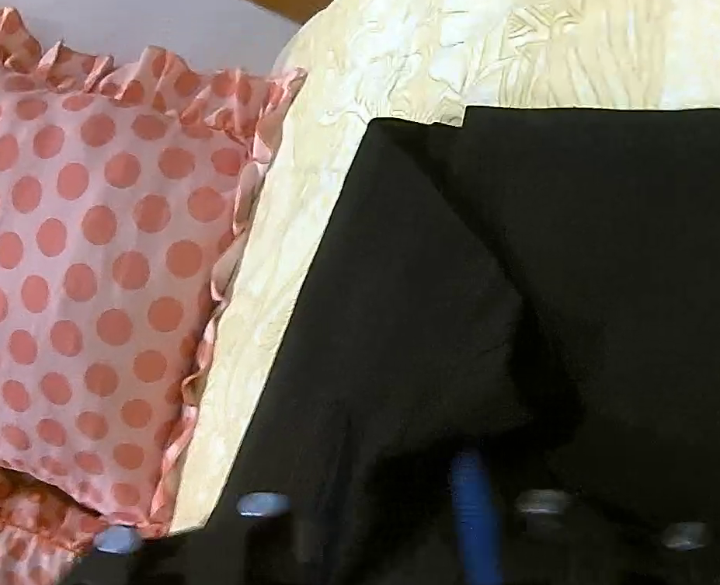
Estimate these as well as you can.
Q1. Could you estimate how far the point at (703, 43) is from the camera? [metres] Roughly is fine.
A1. 0.08 m

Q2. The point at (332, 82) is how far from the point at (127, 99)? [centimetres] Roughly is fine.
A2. 20 cm

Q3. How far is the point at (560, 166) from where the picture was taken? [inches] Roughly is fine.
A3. 4 in

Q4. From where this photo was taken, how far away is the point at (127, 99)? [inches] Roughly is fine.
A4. 14 in

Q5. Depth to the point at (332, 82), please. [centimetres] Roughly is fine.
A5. 26 cm

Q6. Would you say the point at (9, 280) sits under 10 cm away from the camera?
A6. No

